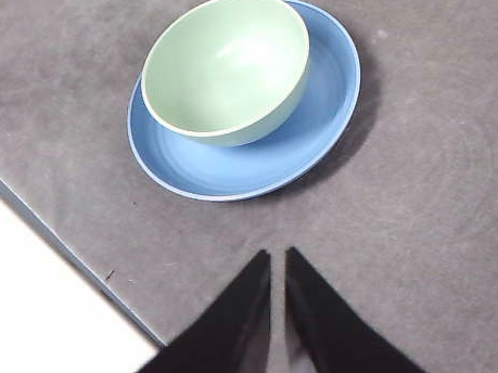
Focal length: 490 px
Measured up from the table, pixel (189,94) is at 2.3 centimetres.
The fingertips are 21.2 centimetres off the table.
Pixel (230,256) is 0.0 centimetres above the table.
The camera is 32.9 centimetres above the table.
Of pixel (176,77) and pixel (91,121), pixel (91,121) is lower.
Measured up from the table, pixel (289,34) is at 4.5 centimetres.
